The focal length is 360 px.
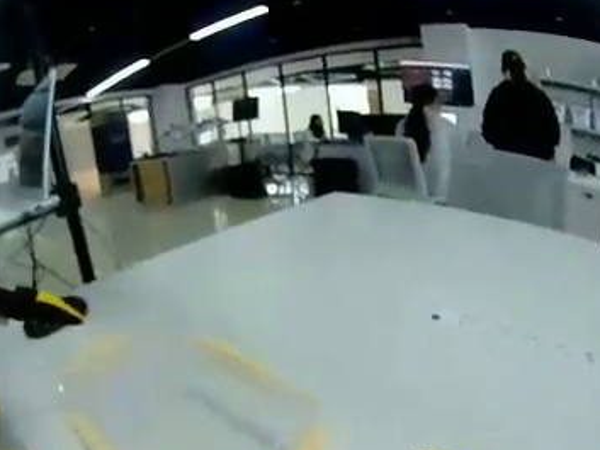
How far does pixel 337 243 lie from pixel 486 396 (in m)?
0.441

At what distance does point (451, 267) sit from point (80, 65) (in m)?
5.627

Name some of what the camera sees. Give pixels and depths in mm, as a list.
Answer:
- container [194, 430]: 242 mm

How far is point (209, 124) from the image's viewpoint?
206.30 inches

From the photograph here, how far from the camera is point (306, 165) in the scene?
17.154ft

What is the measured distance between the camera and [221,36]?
5300 millimetres

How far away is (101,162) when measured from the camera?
483.1 centimetres

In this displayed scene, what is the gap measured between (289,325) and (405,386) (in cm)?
15.8

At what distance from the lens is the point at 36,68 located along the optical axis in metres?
0.589

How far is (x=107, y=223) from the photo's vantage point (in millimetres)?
4120

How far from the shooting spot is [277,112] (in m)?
5.566

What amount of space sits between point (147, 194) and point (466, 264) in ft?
16.275

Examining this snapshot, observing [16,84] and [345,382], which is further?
[16,84]

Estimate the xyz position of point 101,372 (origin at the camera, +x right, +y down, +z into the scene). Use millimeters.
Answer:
(-203, 150, 307)

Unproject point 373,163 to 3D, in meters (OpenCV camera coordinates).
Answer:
(0.480, -0.402, 2.297)

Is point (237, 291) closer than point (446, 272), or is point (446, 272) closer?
point (237, 291)

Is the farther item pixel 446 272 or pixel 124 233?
pixel 124 233

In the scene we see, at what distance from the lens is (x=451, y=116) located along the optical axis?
10.309 feet
